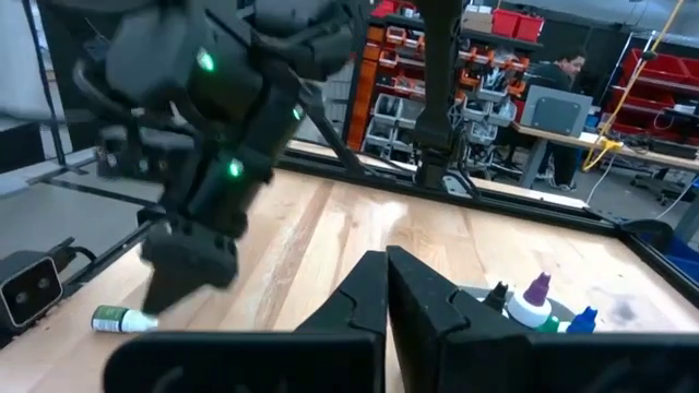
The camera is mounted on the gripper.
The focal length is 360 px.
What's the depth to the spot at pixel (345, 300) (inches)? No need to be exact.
3 inches
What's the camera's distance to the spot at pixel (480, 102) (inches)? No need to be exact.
81 inches
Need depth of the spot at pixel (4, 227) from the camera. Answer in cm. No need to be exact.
160 centimeters
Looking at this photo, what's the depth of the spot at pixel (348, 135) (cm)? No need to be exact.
256 centimeters
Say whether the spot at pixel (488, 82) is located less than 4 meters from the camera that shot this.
yep
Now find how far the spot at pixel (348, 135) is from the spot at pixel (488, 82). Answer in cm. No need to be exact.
100 centimeters
